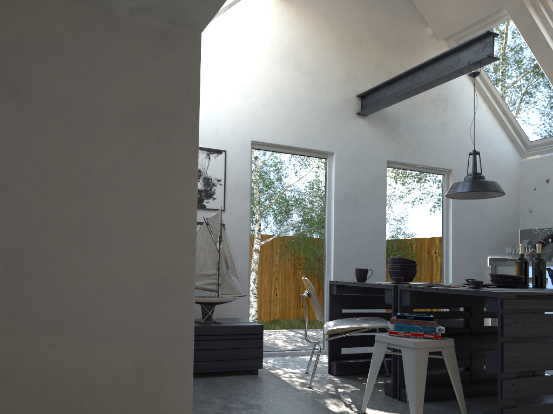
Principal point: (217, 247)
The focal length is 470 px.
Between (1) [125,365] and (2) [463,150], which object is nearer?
(1) [125,365]

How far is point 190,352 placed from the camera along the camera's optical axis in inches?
96.4

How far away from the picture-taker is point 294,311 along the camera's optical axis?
15.9 feet

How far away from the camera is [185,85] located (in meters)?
2.48

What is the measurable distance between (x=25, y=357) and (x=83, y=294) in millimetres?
379

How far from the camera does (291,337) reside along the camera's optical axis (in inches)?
190

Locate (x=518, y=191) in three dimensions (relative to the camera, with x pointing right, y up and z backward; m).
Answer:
(3.84, 0.71, -6.04)

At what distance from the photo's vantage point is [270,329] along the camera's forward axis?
4.75 metres

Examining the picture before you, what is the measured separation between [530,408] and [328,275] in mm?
2503

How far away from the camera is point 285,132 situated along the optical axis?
4773 mm

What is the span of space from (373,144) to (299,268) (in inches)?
64.5

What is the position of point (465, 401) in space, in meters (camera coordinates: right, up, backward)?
(1.70, -1.07, -3.27)

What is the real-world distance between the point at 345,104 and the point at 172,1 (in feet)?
10.7

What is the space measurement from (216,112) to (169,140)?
7.21 ft

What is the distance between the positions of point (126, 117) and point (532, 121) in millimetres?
5537

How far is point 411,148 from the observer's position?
212 inches

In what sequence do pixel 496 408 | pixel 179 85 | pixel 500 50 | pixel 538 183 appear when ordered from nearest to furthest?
1. pixel 179 85
2. pixel 496 408
3. pixel 500 50
4. pixel 538 183

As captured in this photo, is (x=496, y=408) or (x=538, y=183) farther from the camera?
(x=538, y=183)

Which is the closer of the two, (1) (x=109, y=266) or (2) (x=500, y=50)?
(1) (x=109, y=266)

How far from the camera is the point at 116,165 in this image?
233cm

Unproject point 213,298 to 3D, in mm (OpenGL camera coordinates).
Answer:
(-42, -424, -3872)

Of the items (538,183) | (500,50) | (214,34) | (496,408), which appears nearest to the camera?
(496,408)

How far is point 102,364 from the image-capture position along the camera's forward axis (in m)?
2.28
